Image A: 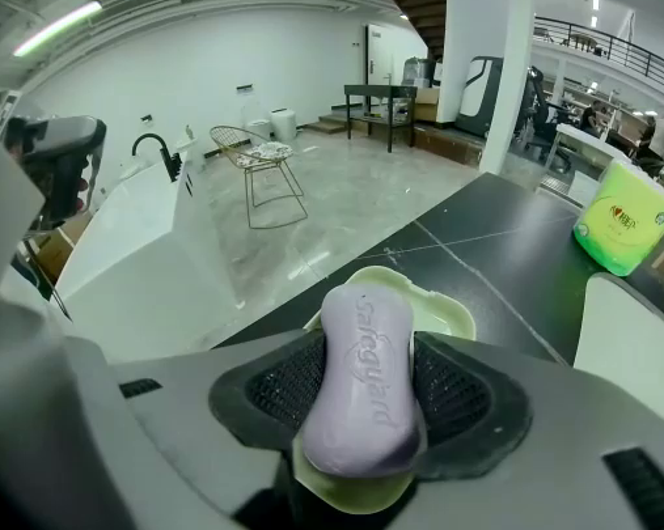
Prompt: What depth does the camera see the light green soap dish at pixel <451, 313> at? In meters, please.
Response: 0.1 metres

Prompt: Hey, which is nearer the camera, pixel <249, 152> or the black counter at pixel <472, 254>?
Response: the black counter at pixel <472, 254>

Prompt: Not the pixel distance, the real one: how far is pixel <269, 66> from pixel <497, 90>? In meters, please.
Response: 3.9 metres

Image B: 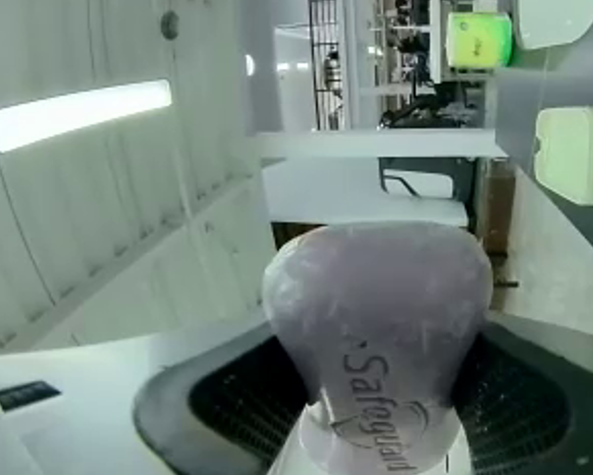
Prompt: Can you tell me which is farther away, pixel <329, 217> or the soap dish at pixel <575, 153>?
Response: pixel <329, 217>

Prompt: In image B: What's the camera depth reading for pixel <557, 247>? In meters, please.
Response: 1.5 metres

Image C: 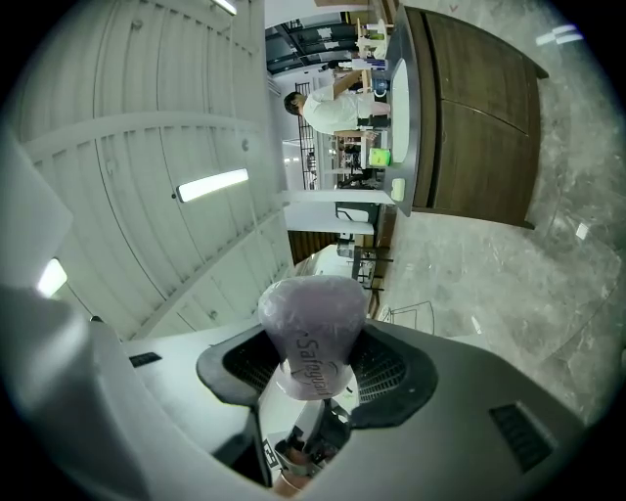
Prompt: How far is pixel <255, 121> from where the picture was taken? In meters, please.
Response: 2.2 metres

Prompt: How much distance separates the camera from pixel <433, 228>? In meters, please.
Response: 1.4 metres

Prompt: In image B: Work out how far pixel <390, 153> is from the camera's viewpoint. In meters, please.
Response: 2.5 metres

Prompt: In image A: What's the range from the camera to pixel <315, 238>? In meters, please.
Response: 1.3 metres

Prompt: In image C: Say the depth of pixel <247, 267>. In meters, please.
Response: 2.8 metres

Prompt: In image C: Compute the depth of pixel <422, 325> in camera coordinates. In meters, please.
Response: 1.4 metres

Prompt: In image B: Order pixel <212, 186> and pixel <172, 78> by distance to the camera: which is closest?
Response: pixel <172, 78>

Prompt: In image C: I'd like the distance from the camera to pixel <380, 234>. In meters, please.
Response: 3.1 metres

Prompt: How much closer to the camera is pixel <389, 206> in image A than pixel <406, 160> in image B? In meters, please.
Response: 1.5 metres

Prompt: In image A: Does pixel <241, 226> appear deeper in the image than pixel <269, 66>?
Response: no

